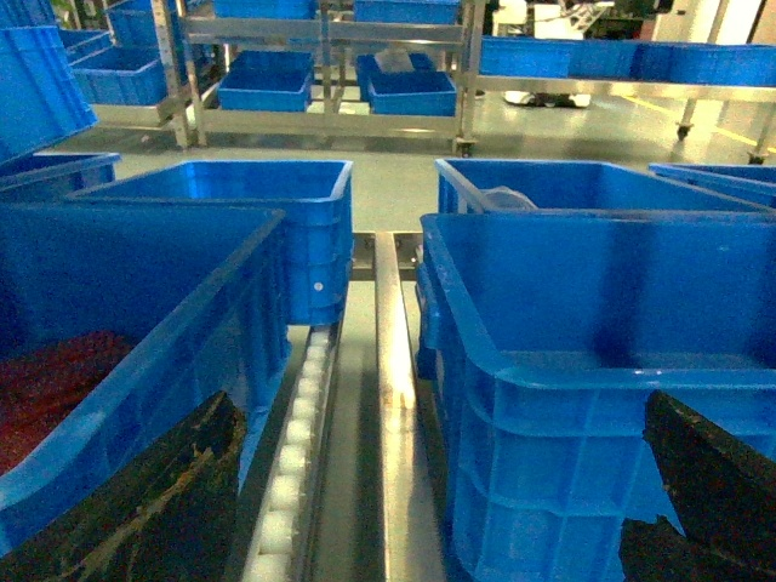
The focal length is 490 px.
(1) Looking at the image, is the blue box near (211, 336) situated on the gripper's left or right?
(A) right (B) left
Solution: B
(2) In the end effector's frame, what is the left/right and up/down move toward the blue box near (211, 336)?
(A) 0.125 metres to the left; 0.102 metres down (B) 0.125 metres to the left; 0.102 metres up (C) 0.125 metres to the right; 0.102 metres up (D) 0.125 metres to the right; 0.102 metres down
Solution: A
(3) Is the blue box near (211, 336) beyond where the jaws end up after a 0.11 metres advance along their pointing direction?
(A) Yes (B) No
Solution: A
